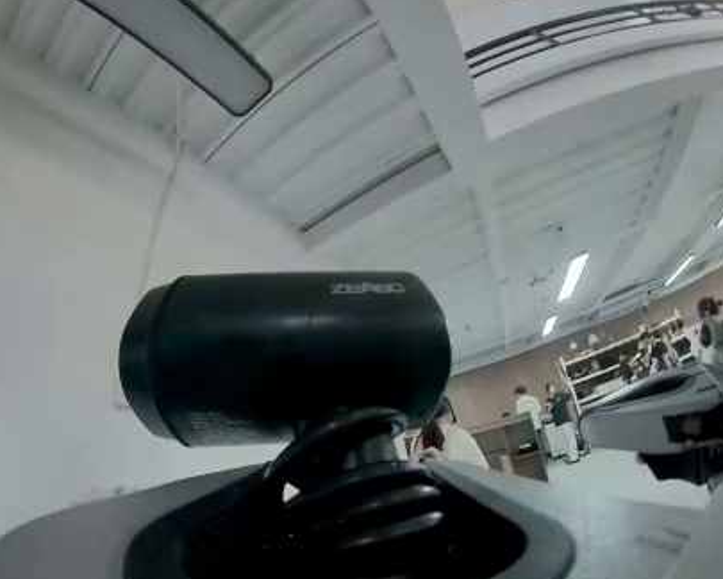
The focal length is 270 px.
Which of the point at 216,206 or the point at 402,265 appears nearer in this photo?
the point at 216,206

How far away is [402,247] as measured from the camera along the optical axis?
2.377 metres

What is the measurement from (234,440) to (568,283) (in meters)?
3.823

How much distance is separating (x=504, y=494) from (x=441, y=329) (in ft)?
0.217

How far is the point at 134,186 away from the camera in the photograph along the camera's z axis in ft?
2.994

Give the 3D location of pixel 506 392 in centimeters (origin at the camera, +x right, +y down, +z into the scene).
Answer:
(254.3, 173.3, 412.5)

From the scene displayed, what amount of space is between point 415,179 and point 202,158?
4.085ft

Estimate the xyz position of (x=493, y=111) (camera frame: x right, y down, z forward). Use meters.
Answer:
(0.751, -1.053, 1.367)

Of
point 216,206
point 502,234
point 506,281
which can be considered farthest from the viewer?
point 506,281

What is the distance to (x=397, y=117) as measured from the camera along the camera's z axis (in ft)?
4.559

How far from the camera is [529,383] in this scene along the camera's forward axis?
13.394 feet

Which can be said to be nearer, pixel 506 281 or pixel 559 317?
pixel 506 281

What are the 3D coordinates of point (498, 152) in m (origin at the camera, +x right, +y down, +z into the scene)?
(0.796, -0.824, 1.437)

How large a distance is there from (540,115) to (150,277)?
199.6 cm

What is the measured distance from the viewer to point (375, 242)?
2251 millimetres

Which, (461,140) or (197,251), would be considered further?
(461,140)

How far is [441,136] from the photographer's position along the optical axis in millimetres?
1370

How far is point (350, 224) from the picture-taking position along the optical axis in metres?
1.812

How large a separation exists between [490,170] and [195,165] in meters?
1.717

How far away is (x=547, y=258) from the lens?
283.3 cm

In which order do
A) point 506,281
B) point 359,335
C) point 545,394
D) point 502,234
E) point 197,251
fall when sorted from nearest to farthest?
point 359,335 < point 197,251 < point 502,234 < point 506,281 < point 545,394

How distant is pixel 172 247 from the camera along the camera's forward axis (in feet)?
3.202

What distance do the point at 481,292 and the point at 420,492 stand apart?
3592 millimetres
